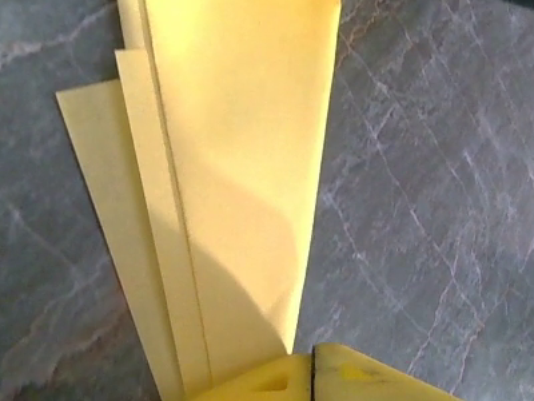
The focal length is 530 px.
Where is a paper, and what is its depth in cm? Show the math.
Pixel: (94, 108)
Edges: (86, 87), (177, 358)
Apparent span = √((177 − 86)² + (358 − 87)²) = 286 px
Real span ≈ 4.3 cm
Distance from the camera = focal length × real span / apparent span = 530 × 4.3 / 286 = 8.0 cm
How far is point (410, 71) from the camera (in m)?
0.121
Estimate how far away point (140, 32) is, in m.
0.077
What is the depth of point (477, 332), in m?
0.139
